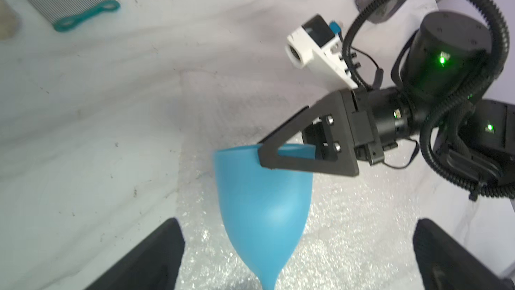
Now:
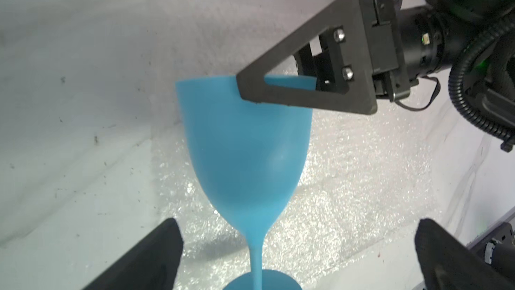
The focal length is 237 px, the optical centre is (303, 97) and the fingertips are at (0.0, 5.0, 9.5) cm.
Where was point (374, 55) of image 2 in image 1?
[354, 133]
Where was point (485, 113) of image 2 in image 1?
[452, 169]
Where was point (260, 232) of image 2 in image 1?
[273, 274]
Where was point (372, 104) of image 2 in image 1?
[355, 169]
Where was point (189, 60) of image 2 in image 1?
[211, 126]
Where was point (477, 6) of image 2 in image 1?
[429, 90]
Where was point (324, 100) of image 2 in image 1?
[321, 166]
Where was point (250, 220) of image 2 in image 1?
[263, 263]
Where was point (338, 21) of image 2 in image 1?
[328, 110]
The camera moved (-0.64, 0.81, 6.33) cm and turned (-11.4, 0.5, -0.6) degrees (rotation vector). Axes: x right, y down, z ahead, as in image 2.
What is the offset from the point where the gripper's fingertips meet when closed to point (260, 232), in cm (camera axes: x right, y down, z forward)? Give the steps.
In image 1: (273, 274)
Lens distortion: small, but non-square pixels can throw off triangulation
Estimated depth ≈ 16.3 cm
Right of the camera ≈ -2.9 cm
Down from the camera ≈ 8.7 cm
From the fingertips = (right, down, depth) − fingertips = (-2.9, 8.7, 16.3) − (0.0, 5.0, 9.5) = (-2.9, 3.7, 6.8) cm
Between the fingers? no
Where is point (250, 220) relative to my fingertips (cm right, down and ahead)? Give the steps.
In image 1: (263, 263)
Lens distortion: small, but non-square pixels can throw off triangulation
Estimated depth ≈ 15.8 cm
Right of the camera ≈ -3.5 cm
Down from the camera ≈ 7.7 cm
From the fingertips = (right, down, depth) − fingertips = (-3.5, 7.7, 15.8) − (0.0, 5.0, 9.5) = (-3.5, 2.7, 6.3) cm
Between the fingers? no
